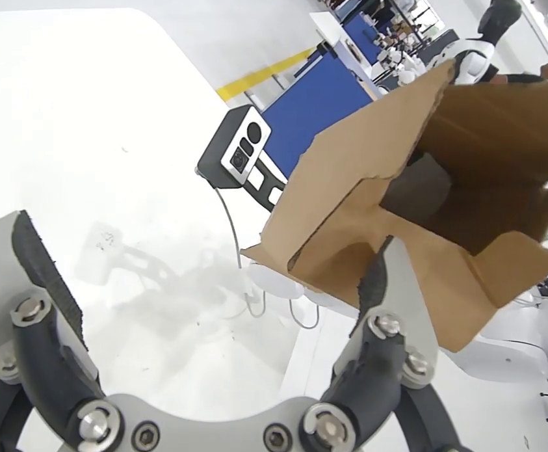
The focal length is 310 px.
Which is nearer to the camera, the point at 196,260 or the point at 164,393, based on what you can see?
the point at 164,393

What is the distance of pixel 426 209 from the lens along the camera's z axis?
178 mm

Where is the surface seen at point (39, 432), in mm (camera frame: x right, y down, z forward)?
(-173, 158, 198)

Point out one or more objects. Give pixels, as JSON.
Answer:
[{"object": "carton", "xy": [389, 181]}]

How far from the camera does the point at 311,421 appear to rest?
6.4cm

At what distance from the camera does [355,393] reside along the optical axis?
73 millimetres

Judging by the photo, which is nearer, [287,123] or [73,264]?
[73,264]

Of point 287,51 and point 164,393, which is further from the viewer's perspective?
point 287,51

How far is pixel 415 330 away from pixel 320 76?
1.11 metres

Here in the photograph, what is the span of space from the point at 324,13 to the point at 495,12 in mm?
1032

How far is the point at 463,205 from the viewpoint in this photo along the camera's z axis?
6.76 inches

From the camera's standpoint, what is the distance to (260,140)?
262 millimetres

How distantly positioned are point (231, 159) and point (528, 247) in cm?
17.8

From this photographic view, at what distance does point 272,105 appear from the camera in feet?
3.82

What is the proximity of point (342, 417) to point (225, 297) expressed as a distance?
0.35 metres

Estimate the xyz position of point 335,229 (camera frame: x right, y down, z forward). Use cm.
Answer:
(2.5, 0.1, 13.8)

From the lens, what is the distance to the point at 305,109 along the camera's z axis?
44.73 inches

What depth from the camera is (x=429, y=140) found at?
0.15 metres
